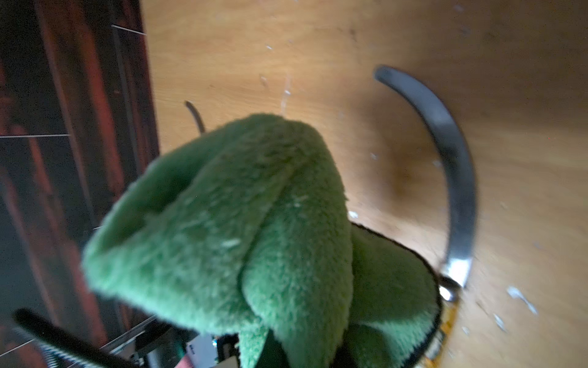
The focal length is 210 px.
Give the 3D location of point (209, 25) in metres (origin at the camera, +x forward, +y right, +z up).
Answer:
(0.304, -0.130, 0.217)

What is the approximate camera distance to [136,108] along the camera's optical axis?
0.56m

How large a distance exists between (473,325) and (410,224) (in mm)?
79

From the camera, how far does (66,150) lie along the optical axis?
0.48 m

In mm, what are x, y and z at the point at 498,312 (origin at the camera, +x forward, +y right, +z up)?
(142, 139, -84)

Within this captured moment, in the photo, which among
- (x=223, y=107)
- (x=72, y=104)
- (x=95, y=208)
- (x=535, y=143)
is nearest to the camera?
(x=535, y=143)

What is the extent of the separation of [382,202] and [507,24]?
0.13 meters

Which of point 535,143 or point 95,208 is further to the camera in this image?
point 95,208

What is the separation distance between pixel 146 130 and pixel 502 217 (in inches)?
29.11

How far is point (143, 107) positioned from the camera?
1.862ft

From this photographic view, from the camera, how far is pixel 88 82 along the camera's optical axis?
1.567 ft

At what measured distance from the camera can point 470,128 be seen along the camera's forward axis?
0.13m

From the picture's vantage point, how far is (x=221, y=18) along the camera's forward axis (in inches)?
11.13

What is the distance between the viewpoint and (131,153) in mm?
572

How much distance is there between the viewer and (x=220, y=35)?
291 mm

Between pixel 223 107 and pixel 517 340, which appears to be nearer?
pixel 517 340

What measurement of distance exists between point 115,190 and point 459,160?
744mm

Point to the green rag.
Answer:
[254,223]
